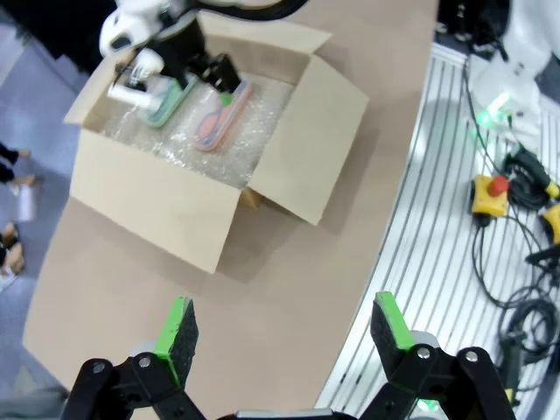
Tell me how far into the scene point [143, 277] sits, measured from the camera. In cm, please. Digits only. 50.6
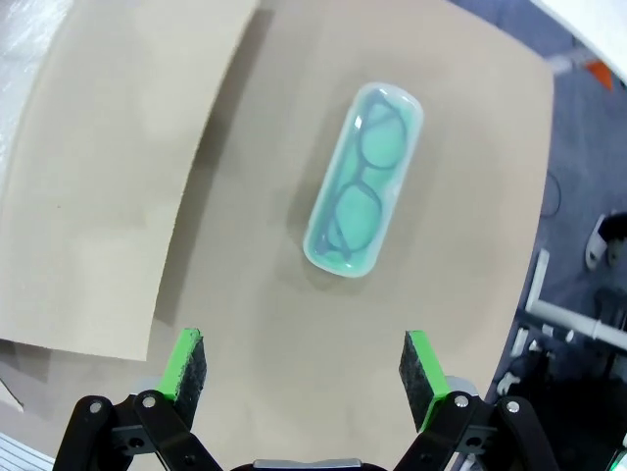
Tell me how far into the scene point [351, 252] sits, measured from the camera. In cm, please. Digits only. 28.0
